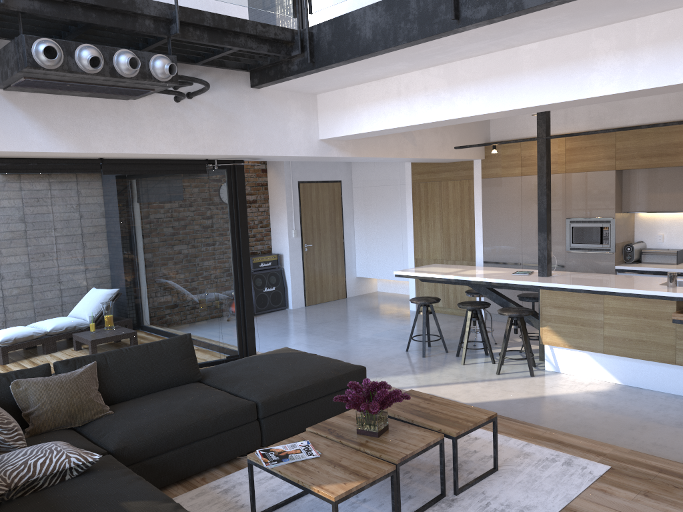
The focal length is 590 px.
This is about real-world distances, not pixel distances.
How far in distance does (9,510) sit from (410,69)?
415 centimetres

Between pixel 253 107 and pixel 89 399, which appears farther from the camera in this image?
pixel 253 107

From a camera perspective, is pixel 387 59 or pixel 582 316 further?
pixel 582 316

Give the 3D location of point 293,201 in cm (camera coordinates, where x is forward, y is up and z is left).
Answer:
(979, 106, 80)

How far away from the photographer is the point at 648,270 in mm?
6728

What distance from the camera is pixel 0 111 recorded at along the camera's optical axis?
4.02 m

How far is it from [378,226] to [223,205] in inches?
189

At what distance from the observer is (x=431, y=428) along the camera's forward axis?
326 cm

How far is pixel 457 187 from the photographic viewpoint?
8470mm

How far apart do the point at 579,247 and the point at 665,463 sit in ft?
13.8

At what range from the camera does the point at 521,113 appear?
4.66m

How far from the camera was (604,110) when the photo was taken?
7025 millimetres

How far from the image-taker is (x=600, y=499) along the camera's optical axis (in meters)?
3.08

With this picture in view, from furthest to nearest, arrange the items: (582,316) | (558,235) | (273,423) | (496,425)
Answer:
(558,235) > (582,316) > (273,423) > (496,425)

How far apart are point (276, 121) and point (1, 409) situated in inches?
138

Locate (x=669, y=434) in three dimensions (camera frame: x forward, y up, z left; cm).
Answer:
(431, -123, -240)

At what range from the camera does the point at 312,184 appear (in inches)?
397

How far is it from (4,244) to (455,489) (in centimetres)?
426

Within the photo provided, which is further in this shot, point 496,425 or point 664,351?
point 664,351

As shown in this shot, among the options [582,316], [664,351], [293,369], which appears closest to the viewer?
[293,369]

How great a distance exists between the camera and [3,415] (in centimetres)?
306

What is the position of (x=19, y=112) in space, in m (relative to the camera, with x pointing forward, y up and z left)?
(4.10, 1.06, 2.23)

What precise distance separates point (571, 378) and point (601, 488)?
2.61 m
